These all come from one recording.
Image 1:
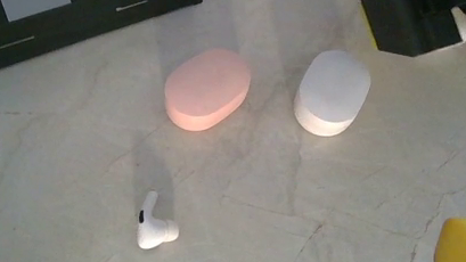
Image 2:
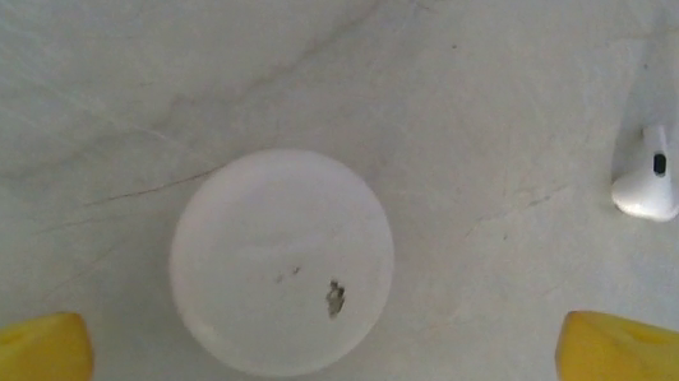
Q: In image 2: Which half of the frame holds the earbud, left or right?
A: right
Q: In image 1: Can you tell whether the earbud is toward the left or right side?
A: left
